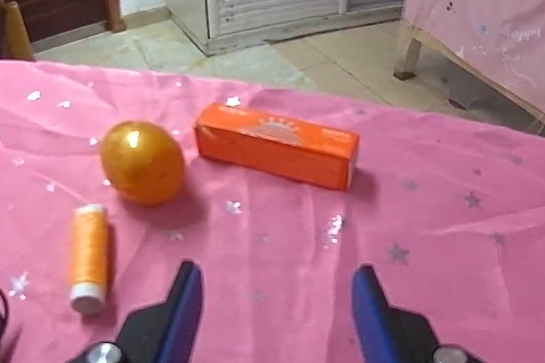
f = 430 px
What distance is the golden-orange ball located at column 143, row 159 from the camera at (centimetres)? Roughly 20.4cm.
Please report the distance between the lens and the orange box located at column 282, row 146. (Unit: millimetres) Roughly 232mm from the viewpoint.
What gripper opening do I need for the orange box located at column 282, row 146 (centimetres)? 3.3cm
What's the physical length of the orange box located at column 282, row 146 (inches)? Around 3.6in long.
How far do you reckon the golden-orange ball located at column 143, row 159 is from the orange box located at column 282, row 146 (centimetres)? approx 7.4cm
